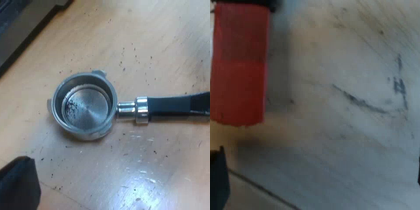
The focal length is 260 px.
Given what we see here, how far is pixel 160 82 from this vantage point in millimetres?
293

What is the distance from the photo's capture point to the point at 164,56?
0.31 m

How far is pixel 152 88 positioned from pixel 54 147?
0.401 ft

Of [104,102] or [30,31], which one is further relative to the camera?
[30,31]

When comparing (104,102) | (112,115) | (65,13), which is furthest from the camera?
(65,13)

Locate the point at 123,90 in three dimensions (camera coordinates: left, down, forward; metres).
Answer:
(-0.021, -0.016, 0.289)

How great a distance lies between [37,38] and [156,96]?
15.3 cm

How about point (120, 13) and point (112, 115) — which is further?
point (120, 13)

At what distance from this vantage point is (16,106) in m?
0.28

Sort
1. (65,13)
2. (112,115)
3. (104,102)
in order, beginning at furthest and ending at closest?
(65,13) > (104,102) > (112,115)

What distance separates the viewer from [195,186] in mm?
247

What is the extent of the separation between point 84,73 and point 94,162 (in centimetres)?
8.5

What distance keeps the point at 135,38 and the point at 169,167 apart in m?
0.15

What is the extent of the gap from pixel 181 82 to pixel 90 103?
0.11 metres

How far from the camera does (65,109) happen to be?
0.26 meters

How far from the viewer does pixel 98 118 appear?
0.829ft

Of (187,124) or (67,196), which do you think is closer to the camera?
(67,196)

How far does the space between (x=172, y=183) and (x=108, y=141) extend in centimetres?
7.3

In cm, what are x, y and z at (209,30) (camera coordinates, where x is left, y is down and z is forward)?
(-12.8, -9.2, 32.4)

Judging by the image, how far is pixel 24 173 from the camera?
0.352ft

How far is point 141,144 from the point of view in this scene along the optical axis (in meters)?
0.26

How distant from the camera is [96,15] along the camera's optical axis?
0.33 m

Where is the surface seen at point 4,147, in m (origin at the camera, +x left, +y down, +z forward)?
(0.097, 0.041, 0.262)
